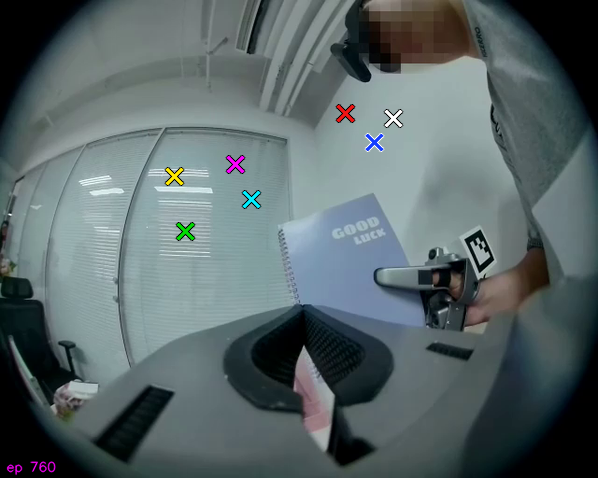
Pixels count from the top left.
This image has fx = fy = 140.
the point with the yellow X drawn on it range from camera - 68 cm
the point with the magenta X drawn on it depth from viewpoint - 87 cm
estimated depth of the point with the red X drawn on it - 84 cm
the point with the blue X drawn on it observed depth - 65 cm
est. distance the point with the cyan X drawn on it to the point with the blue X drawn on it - 81 cm
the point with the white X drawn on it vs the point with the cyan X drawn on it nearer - the point with the white X drawn on it
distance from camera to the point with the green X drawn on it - 66 cm
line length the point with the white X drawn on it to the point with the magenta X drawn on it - 100 cm
